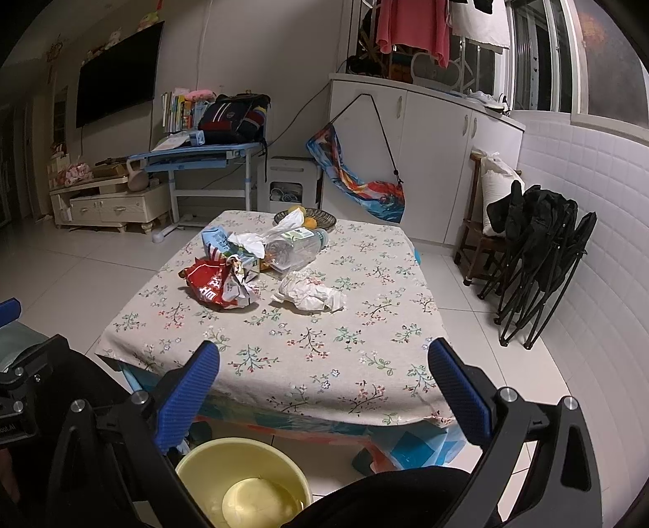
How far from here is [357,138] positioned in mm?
1240

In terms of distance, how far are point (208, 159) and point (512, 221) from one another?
1472 millimetres

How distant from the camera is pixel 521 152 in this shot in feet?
3.673

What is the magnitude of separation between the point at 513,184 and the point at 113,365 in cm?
140.7

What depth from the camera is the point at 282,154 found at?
59.80 inches

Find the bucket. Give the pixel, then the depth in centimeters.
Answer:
(241, 454), 34.2 centimeters

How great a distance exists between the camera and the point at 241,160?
4.238 ft

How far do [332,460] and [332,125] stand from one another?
4.637ft

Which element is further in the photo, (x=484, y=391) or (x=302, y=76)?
(x=302, y=76)

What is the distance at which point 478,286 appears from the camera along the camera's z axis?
1261 mm

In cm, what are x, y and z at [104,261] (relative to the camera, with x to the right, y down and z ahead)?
(-135.5, -2.9, 114.2)

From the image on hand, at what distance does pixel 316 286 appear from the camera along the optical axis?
0.359 metres

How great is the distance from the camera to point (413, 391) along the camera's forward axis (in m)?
0.249

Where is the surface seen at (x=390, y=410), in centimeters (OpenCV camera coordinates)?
(7.7, 17.0, 25.6)

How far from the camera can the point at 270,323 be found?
13.06 inches

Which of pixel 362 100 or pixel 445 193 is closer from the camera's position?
pixel 362 100

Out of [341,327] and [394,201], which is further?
[394,201]

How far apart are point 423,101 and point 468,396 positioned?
1.456 m
